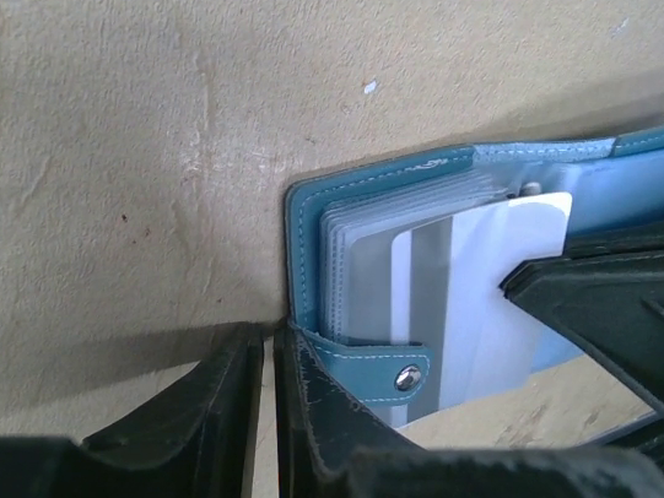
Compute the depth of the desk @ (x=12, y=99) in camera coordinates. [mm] The depth is 90 millimetres.
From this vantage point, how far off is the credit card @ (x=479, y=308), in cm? That's 17.0 centimetres.
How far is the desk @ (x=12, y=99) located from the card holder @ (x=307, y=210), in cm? Close to 6.9 centimetres.
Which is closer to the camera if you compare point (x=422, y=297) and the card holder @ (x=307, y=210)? the card holder @ (x=307, y=210)
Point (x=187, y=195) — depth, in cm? Roughly 11.8 centimetres.
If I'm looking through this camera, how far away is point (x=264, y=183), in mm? It's roughly 127 millimetres from the lens.
